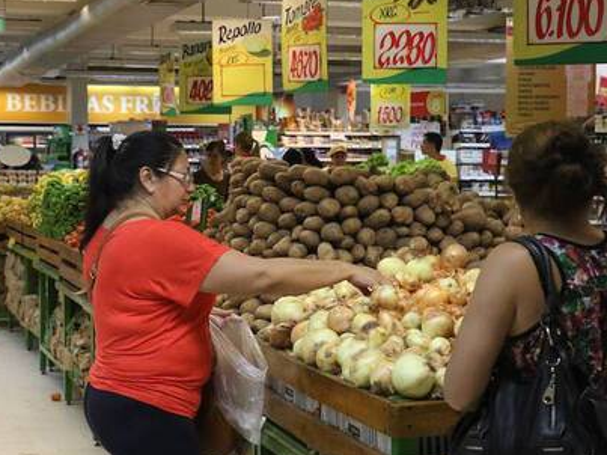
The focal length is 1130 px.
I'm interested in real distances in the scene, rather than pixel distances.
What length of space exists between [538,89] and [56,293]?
497 centimetres

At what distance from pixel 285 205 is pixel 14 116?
23.7 m

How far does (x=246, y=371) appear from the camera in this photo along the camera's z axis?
3342mm

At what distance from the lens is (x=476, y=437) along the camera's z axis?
2.29 metres

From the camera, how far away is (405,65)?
9246mm

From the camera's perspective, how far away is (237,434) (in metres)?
3.50

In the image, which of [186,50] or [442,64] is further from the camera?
[186,50]

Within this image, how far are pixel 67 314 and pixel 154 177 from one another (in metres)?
4.68

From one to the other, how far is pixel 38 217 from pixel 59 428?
252cm

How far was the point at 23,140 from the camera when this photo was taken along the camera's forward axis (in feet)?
86.8

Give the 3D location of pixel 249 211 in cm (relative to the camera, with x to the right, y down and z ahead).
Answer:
(-25, -7, 520)

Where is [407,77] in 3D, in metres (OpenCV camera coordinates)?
(0.85, -1.23, 9.27)

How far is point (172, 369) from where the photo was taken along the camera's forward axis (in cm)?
311

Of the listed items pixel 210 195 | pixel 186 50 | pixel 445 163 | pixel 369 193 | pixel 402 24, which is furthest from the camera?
pixel 186 50

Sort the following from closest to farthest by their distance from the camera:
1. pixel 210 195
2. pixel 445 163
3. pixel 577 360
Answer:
pixel 577 360 < pixel 210 195 < pixel 445 163

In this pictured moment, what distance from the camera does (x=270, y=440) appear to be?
391 cm

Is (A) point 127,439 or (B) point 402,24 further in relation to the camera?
(B) point 402,24

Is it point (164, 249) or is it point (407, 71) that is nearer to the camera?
point (164, 249)

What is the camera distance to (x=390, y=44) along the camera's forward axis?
9.24 metres

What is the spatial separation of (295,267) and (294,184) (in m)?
2.08

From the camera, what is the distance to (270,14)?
1731cm

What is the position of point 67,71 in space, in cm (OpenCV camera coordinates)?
(-557, -368, 2690)

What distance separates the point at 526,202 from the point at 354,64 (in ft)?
80.6
